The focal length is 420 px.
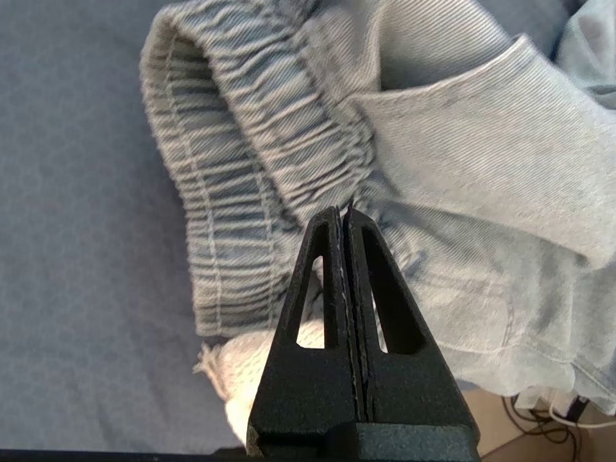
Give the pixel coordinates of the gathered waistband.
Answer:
(227, 192)

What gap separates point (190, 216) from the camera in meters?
0.180

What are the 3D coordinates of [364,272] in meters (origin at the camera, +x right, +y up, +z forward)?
(0.013, -0.009, 0.096)

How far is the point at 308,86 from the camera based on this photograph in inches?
6.31

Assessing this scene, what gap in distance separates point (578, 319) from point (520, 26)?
0.689 ft

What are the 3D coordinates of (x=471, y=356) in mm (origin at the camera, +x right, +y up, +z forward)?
(103, -79, 262)

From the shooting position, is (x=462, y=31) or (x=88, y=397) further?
(x=88, y=397)

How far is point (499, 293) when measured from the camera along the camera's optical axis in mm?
245

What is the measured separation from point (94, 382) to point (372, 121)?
0.185 m

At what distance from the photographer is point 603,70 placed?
0.297 m

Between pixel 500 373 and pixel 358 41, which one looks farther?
pixel 500 373

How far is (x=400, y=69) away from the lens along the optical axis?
0.159 metres

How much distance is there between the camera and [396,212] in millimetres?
206

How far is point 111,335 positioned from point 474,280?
0.638 ft

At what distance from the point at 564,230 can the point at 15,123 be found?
0.257m

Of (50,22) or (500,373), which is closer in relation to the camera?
(50,22)

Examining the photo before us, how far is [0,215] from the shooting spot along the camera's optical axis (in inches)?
7.24

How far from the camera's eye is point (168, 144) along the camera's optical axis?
0.558ft
